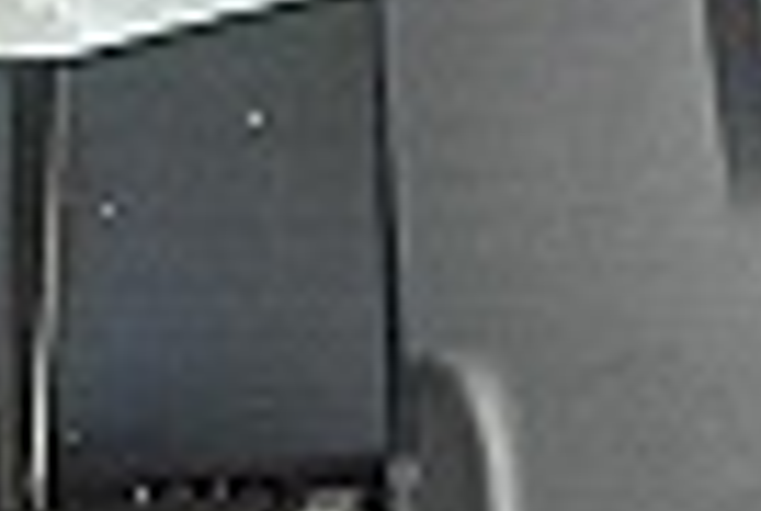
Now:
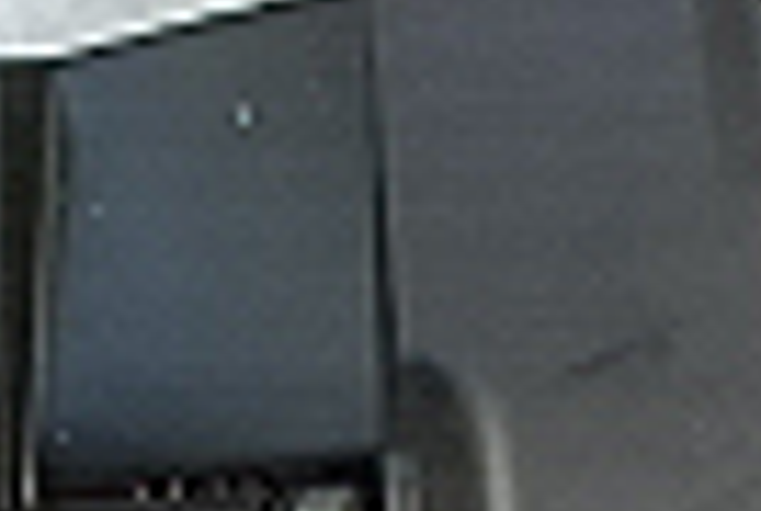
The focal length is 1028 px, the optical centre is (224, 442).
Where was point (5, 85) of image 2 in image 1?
[14, 85]
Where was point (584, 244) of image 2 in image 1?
[593, 246]
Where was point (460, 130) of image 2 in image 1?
[468, 132]
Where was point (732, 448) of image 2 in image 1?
[740, 452]
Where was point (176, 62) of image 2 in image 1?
[186, 62]
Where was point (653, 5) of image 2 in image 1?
[663, 8]
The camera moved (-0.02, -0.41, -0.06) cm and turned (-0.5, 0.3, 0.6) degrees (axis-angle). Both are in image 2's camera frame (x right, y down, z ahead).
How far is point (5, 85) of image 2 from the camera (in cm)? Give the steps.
Same point in image 1: (14, 85)
Lens distortion: small
Corrected for the turn = (14, 85) rotated by (0.5, -0.3, -0.6) degrees = (4, 77)
Shift in y = 77 - 85 = -8 px, too small to triangulate
Depth ≈ 52.0 cm
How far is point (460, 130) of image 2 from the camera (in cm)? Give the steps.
Same point in image 1: (468, 132)
Lens distortion: small
Corrected for the turn = (468, 132) rotated by (0.5, -0.3, -0.6) degrees = (460, 120)
Shift in y = 120 - 130 = -10 px
Pixels from centre = 120 - 442 = -322 px
Depth = (focal length × move down - pixels from centre × move ahead) / shift = (1028 × (-0.41) - (-322) × (-0.06)) / (-10) = (-421.48 - 19.32) / (-10) = -440.8 / (-10) = 44.1 cm
